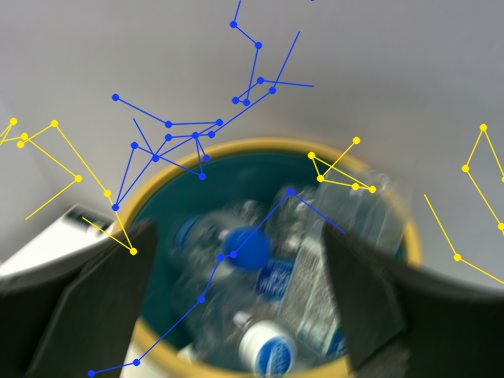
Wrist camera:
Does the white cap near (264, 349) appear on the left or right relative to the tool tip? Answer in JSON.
{"answer": "right"}
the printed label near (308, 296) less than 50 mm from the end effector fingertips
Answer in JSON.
{"answer": false}
